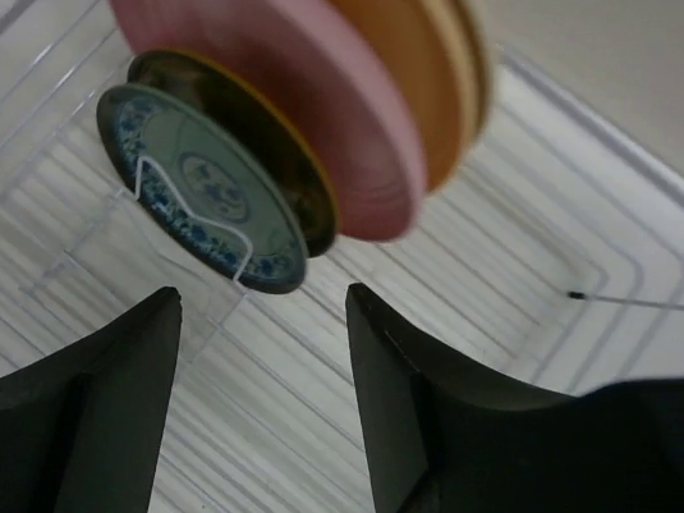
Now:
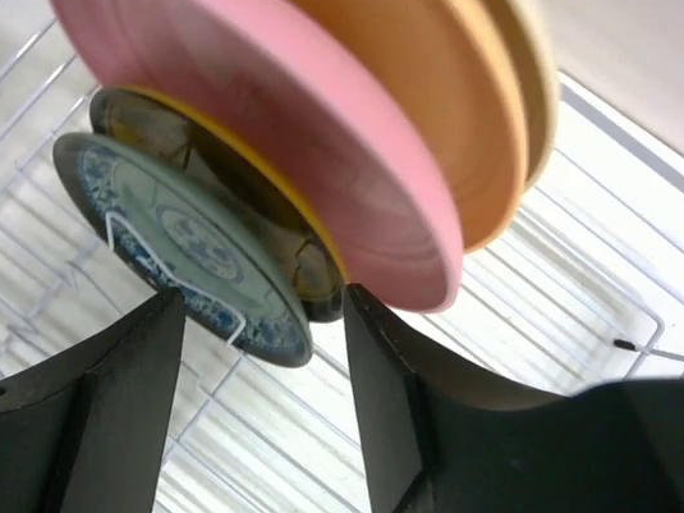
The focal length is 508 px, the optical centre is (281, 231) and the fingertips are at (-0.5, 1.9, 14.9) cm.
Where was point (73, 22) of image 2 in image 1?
[119, 2]
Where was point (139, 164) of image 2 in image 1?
[176, 111]
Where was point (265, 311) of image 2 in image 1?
[266, 247]
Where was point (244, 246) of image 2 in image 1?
[255, 184]
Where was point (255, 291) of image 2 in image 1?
[258, 229]
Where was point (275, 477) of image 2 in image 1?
[269, 400]
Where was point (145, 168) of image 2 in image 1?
[179, 115]
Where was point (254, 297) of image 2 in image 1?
[257, 235]
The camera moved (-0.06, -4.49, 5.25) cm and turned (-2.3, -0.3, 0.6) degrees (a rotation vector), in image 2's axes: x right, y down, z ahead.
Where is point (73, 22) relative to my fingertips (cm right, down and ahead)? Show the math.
Match in image 1: (119, 2)
Lens distortion: small
With the camera's turn undone = (119, 2) rotated by (2.3, 0.3, -0.6) degrees = (116, -21)
Shift in x = 116 − 73 = 43 px
Pixels from centre = 116 − 281 = -165 px
Depth = (focal length × move right − pixels from centre × move ahead) ÷ shift = (508 × (-0.06) − (-165) × 5.25) ÷ 43 = (-30.48 − (-866.25)) ÷ 43 = 835.77 ÷ 43 = 19.4 cm
Right of the camera = (x − centre x) × depth ÷ focal length = (73 − 281) × 19.4 ÷ 508 = -7.9 cm
Down from the camera = (y − centre y) × depth ÷ focal length = (22 − 231) × 19.4 ÷ 508 = -8.0 cm
Offset = (right, down, depth) − fingertips = (-7.9, -8.0, 19.4) − (-0.5, 1.9, 14.9) = (-7.4, -9.9, 4.5) cm
Is that point where the fingertips would close? no
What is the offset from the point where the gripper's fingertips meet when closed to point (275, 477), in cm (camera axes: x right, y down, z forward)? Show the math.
Match in image 1: (269, 400)
Lens distortion: small
With the camera's turn undone = (269, 400) rotated by (2.3, 0.3, -0.6) degrees = (273, 378)
Shift in y = 378 − 477 = -99 px
Pixels from centre = 378 − 231 = 147 px
Depth = (focal length × move down − pixels from centre × move ahead) ÷ shift = (508 × (-4.49) − 147 × 5.25) ÷ (-99) = (-2280.92 − 771.75) ÷ (-99) = -3052.67 ÷ (-99) = 30.8 cm
Right of the camera ≈ -0.4 cm
Down from the camera ≈ 15.1 cm
Offset = (right, down, depth) − fingertips = (-0.4, 15.1, 30.8) − (-0.5, 1.9, 14.9) = (0.1, 13.2, 15.9) cm
Is that point where the fingertips would close? no
